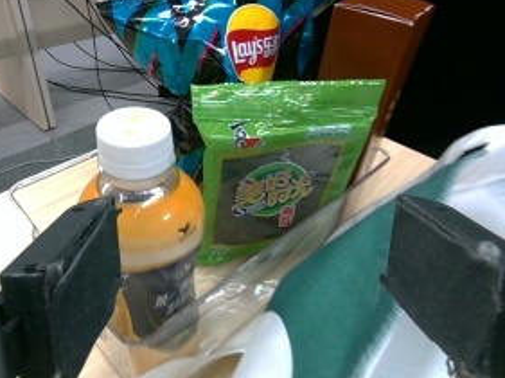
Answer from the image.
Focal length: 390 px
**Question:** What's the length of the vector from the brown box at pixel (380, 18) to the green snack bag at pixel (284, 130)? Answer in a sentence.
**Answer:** In the real scene, the brown box at pixel (380, 18) and the green snack bag at pixel (284, 130) are separated by 8.6 centimetres, point to point.

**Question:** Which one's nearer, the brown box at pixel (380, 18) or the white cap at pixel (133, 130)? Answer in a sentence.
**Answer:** Of the brown box at pixel (380, 18) and the white cap at pixel (133, 130), nearest the camera position is the white cap.

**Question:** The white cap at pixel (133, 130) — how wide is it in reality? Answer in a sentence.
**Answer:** For the white cap at pixel (133, 130), the width is 2.9 centimetres.

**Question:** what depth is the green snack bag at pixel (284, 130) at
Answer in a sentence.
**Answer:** The green snack bag at pixel (284, 130) is at a depth of 23.0 centimetres.

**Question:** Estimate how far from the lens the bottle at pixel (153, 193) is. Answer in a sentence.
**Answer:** The bottle at pixel (153, 193) has a depth from the camera of 16.2 centimetres.

